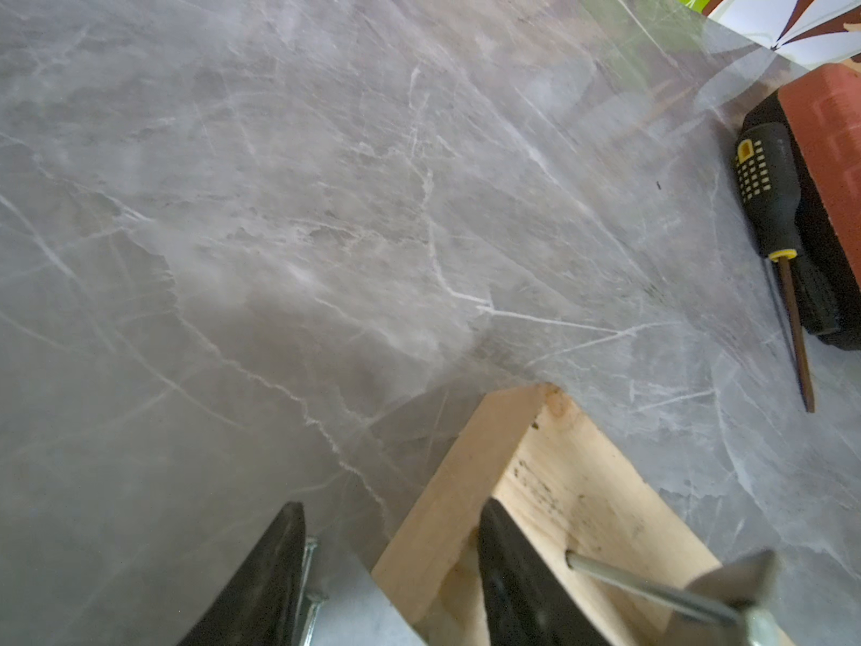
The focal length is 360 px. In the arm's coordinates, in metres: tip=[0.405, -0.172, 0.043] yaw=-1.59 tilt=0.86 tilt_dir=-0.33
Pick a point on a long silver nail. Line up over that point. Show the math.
Long silver nail: pixel (644, 590)
Spot straight below the gripper: (356, 507)
Error right in the picture ≈ 0.056 m
Error up in the picture ≈ -0.013 m
Picture right, in the arm's axes = (cos(yaw), sin(yaw)) = (cos(-1.59), sin(-1.59)) = (-0.019, -1.000)
Picture up, in the arm's axes = (-sin(yaw), cos(yaw)) = (1.000, -0.019)
Move = error right × picture right + error up × picture up = 0.056 × (-0.019, -1.000) + (-0.013) × (1.000, -0.019) = (-0.014, -0.056) m
New position = tip + move = (0.405, -0.172) + (-0.014, -0.056) = (0.391, -0.228) m
Distance to move = √((-0.014)² + (-0.056)²) = 0.058 m
Lined up before the move (within 0.02 m)? 0.058 ≥ 0.02, so no
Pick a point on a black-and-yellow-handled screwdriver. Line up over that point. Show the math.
Black-and-yellow-handled screwdriver: pixel (769, 190)
Spot straight below the gripper: (356, 507)
Error right in the picture ≈ 0.288 m
Error up in the picture ≈ 0.177 m
Picture right, in the arm's axes = (cos(yaw), sin(yaw)) = (cos(-1.59), sin(-1.59)) = (-0.019, -1.000)
Picture up, in the arm's axes = (-sin(yaw), cos(yaw)) = (1.000, -0.019)
Move = error right × picture right + error up × picture up = 0.288 × (-0.019, -1.000) + 0.177 × (1.000, -0.019) = (0.172, -0.291) m
New position = tip + move = (0.405, -0.172) + (0.172, -0.291) = (0.577, -0.463) m
Distance to move = √(0.172² + (-0.291)²) = 0.338 m
Lined up before the move (within 0.02 m)? 0.338 ≥ 0.02, so no
